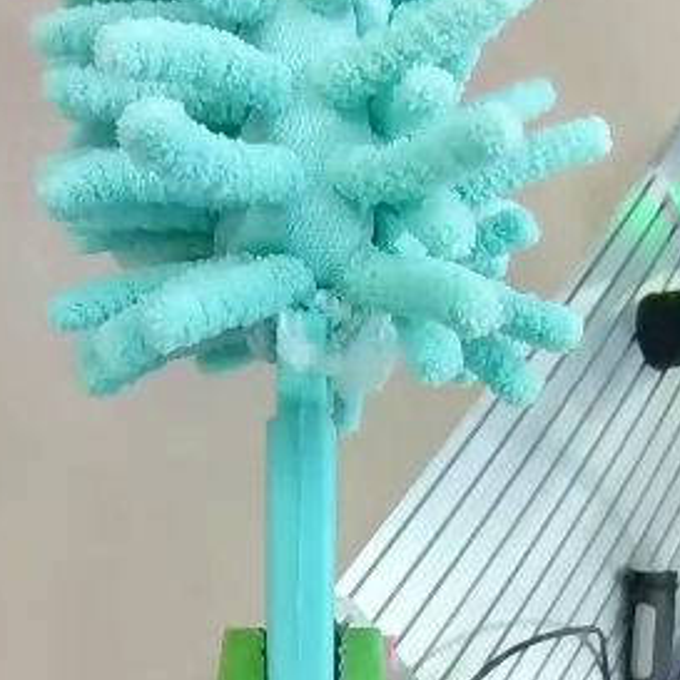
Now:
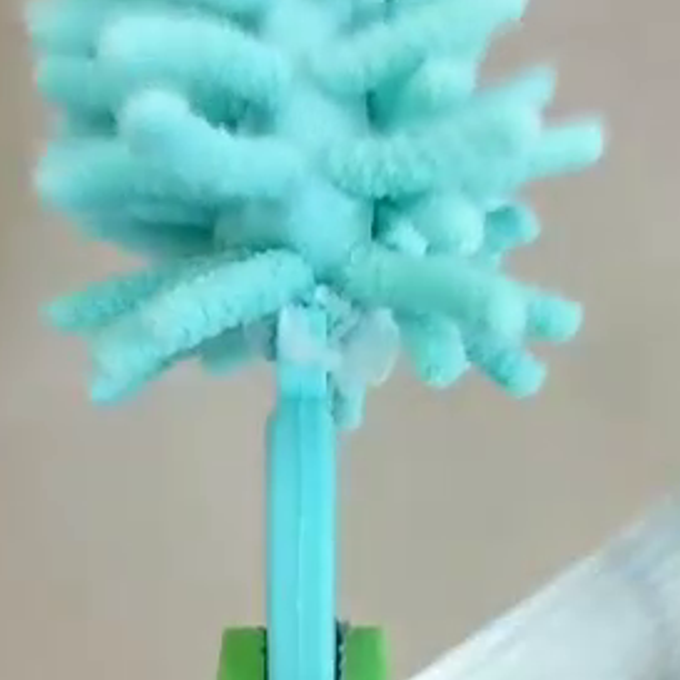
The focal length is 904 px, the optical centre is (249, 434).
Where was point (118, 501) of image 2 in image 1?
[4, 443]
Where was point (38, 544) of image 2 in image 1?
out of view
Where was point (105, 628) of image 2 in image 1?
[31, 569]
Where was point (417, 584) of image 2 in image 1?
hidden
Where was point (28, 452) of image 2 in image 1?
out of view
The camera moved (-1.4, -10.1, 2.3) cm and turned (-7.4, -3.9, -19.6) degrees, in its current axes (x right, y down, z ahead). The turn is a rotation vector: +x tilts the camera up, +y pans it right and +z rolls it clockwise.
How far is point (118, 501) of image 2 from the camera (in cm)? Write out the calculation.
In image 1: (4, 443)
Lens distortion: small
Without the rotation = (4, 443) rotated by (7.4, 3.9, 19.6) degrees = (96, 256)
Parallax in y = 256 - 501 = -245 px
Pixels from centre = 256 - 434 = -178 px
Depth = (focal length × move down - pixels from centre × move ahead) / parallax = (904 × (-10.1) - (-178) × 2.3) / (-245) = (-9130.4 - (-409.4)) / (-245) = -8721 / (-245) = 35.6 cm
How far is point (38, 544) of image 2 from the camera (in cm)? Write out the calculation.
In image 1: out of view, so can't triangulate
Depth ≈ 34.1 cm
